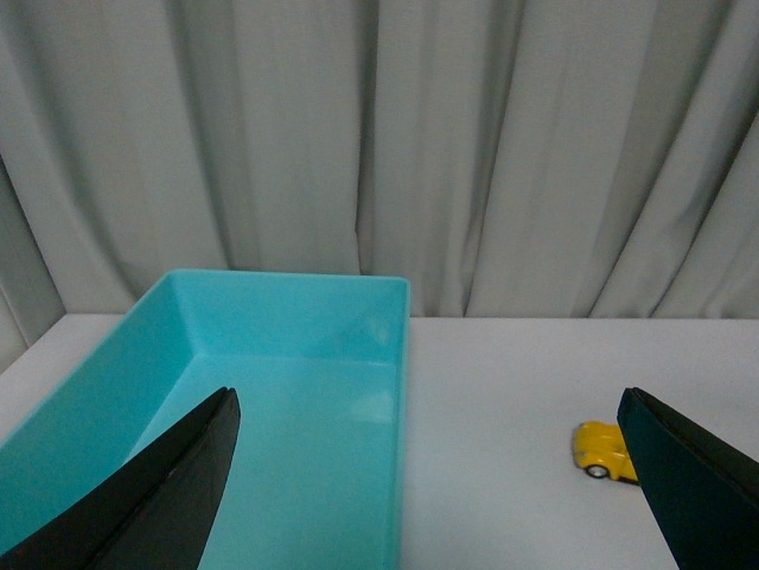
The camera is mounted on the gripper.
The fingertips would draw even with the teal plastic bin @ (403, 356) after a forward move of 8 inches.
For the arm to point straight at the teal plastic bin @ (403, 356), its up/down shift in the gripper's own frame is 6 inches down.
